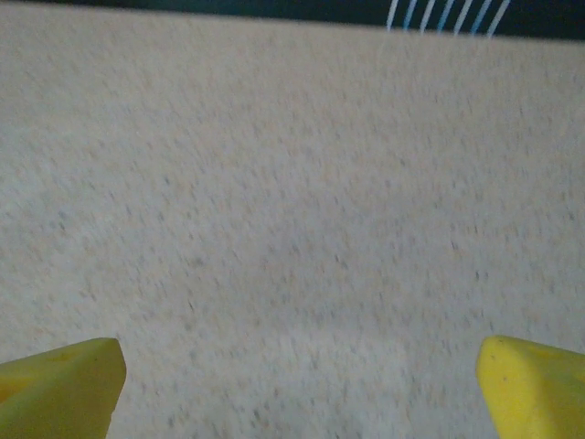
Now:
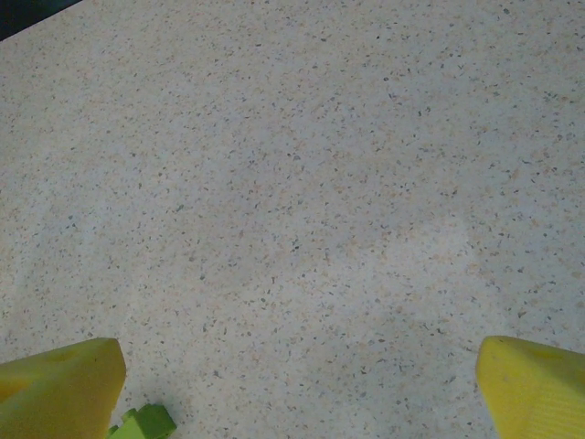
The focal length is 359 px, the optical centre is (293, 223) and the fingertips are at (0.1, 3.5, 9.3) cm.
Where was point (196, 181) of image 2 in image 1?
[226, 241]
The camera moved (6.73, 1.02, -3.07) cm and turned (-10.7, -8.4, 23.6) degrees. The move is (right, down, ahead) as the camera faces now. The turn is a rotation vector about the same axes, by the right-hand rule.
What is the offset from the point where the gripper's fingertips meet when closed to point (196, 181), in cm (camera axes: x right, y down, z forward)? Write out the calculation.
Match in image 1: (226, 241)
Lens distortion: small
With the camera's turn undone = (226, 241) rotated by (10.7, 8.4, -23.6) degrees = (277, 190)
Disparity in x = 277 - 196 = 81 px
Pixels from centre = 277 - 293 = -16 px
Depth = (focal length × move right - pixels from centre × move ahead) / disparity = (359 × 6.73 - (-16) × (-3.07)) / 81 = (2416.07 - 49.12) / 81 = 2366.95 / 81 = 29.2 cm
Right of the camera = (x - centre x) × depth / focal length = (196 - 293) × 29.2 / 359 = -7.9 cm
Down from the camera = (y - centre y) × depth / focal length = (181 - 223) × 29.2 / 359 = -3.4 cm
Offset = (right, down, depth) - fingertips = (-7.9, -3.4, 29.2) - (0.1, 3.5, 9.3) = (-8.0, -6.9, 19.9) cm
Between the fingers? no
